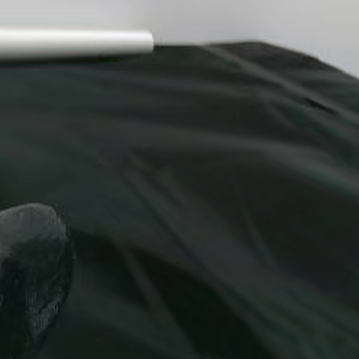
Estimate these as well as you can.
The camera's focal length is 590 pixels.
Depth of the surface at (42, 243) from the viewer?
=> 0.088 m.
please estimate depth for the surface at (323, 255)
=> 0.304 m.
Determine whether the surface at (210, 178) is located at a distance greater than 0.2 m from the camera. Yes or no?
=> Yes.
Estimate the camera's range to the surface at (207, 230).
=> 0.311 m.
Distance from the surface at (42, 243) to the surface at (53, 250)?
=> 0.004 m.
